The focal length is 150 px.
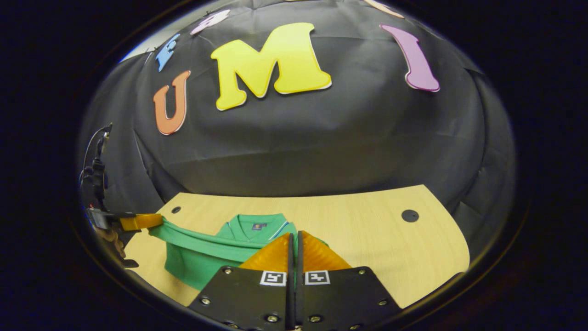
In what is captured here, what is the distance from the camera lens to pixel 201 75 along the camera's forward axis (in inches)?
13.36

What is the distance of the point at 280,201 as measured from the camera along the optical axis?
45.3cm

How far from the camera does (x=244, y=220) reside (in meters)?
0.380

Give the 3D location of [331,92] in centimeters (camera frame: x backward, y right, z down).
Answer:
(-31.5, 9.1, -22.0)

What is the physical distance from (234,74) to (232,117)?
6.27 inches

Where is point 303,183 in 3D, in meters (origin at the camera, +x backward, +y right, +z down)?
(-0.448, 0.026, 0.048)

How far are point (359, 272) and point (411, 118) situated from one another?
44.1 centimetres

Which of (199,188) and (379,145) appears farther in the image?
(199,188)

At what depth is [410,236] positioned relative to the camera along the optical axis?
222mm

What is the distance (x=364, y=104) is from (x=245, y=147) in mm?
358

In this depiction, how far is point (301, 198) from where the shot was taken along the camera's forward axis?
44.8 centimetres

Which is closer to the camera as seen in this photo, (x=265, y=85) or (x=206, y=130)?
(x=265, y=85)

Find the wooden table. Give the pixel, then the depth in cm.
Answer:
(376, 239), 25.1 cm

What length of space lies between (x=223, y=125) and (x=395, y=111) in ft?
1.651

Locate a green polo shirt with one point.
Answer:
(202, 253)

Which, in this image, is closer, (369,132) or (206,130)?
(369,132)

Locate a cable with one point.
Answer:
(87, 146)

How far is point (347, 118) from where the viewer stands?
1.098ft

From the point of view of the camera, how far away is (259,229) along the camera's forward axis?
34.8 centimetres

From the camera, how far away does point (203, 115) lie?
0.400 metres
